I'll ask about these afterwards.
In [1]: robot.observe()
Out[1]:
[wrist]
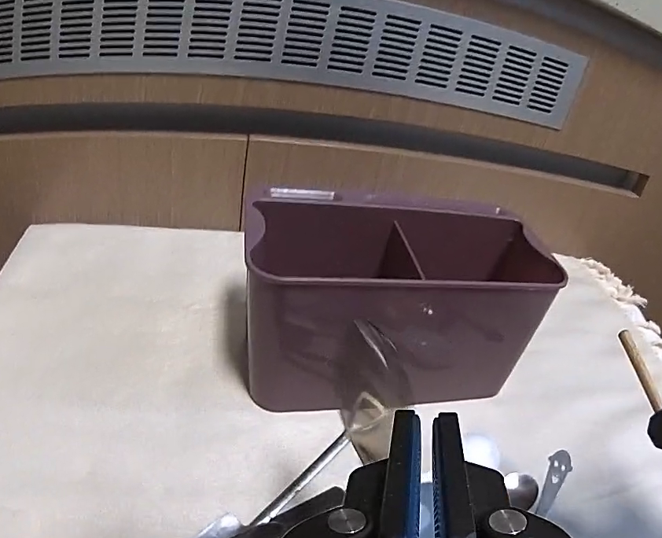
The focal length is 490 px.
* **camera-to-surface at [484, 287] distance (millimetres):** 249
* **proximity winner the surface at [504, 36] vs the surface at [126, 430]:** surface at [126, 430]
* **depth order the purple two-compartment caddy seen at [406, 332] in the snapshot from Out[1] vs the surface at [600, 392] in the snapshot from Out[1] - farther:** surface at [600, 392] in the snapshot from Out[1]
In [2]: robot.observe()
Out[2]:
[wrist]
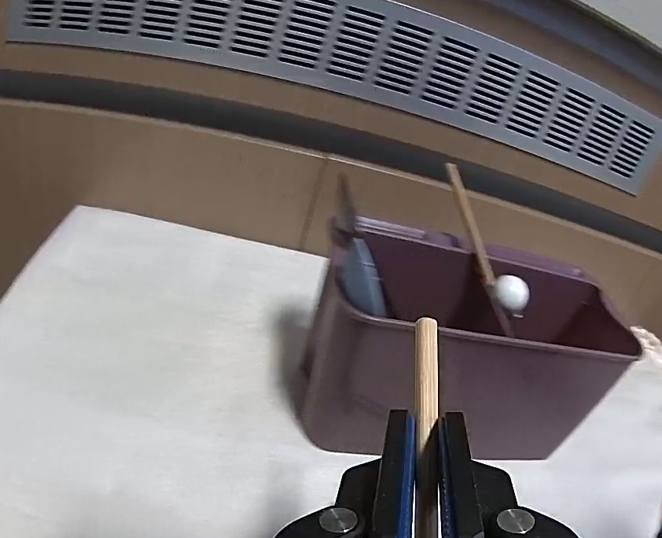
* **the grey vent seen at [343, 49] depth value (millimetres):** 328
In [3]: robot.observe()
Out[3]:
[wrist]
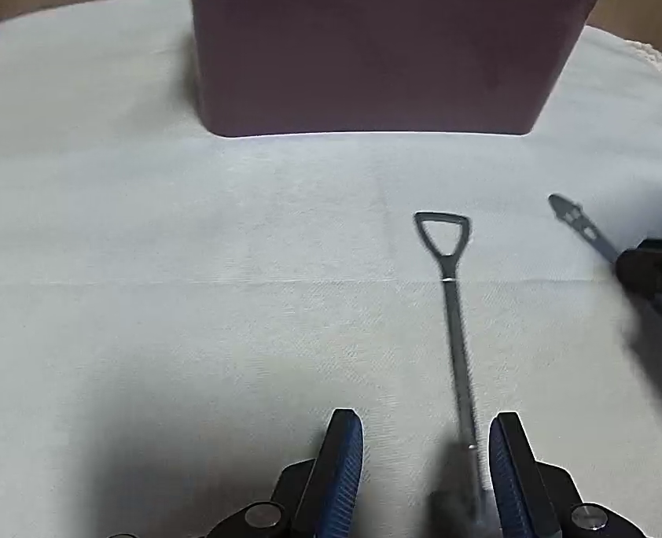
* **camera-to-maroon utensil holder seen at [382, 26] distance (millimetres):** 182
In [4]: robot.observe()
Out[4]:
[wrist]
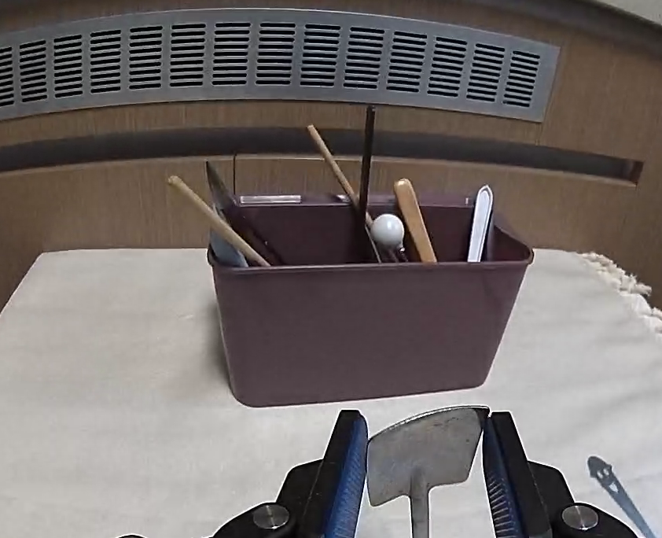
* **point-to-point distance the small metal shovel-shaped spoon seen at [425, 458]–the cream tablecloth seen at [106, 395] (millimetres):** 248
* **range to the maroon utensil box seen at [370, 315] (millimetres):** 267
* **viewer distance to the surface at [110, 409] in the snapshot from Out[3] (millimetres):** 138
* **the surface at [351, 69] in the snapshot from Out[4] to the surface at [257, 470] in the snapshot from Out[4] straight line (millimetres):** 314
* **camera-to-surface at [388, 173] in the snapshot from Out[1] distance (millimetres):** 429
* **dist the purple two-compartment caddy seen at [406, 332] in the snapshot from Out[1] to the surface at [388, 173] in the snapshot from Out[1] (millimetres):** 207
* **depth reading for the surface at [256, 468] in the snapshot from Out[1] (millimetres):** 252
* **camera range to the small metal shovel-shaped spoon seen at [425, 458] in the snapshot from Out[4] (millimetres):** 123
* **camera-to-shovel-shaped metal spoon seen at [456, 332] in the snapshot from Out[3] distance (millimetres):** 162
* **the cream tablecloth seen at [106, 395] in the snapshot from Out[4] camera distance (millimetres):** 293
